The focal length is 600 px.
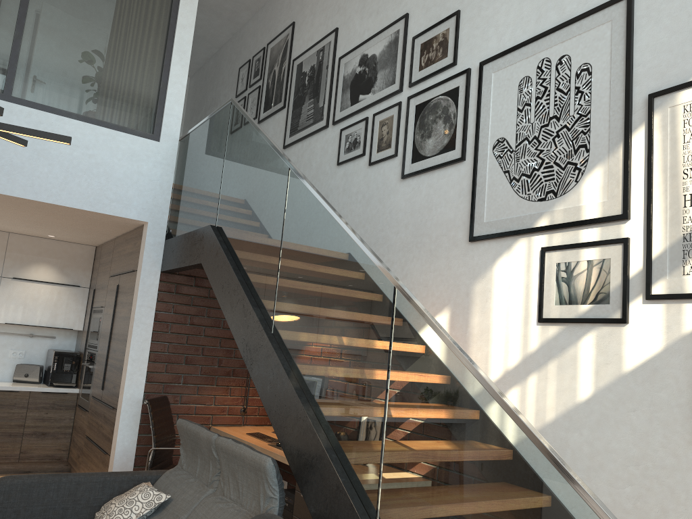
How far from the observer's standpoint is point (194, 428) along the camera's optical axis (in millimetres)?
3428

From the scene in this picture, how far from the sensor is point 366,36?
5.20m

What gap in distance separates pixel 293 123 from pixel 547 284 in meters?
3.66

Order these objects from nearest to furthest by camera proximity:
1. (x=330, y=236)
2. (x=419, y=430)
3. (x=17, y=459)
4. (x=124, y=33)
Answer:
1. (x=419, y=430)
2. (x=330, y=236)
3. (x=124, y=33)
4. (x=17, y=459)

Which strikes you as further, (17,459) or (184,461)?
(17,459)

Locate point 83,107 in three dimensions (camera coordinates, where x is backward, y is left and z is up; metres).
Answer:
(-4.84, 2.12, 1.23)

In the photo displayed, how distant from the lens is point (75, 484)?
337cm

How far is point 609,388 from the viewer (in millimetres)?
2810

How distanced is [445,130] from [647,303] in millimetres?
1865

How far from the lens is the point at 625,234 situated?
287 centimetres

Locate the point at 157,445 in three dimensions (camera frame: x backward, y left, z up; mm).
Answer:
(-4468, 1403, -1383)

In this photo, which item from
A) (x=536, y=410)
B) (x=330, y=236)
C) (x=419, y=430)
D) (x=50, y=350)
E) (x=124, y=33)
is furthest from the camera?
(x=50, y=350)

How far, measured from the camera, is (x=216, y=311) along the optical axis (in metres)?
5.28

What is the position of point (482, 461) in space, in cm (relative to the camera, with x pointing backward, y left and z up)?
(-189, -43, -64)

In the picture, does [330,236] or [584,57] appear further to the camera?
[584,57]

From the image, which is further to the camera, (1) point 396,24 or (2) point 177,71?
(2) point 177,71

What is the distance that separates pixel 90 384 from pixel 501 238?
15.9 ft

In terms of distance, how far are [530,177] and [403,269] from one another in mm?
1196

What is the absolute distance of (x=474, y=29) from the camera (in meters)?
4.03

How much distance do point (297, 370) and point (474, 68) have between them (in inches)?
92.0

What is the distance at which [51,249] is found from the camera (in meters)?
6.47

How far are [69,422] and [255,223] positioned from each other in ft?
12.9

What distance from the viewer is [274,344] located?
10.3 feet
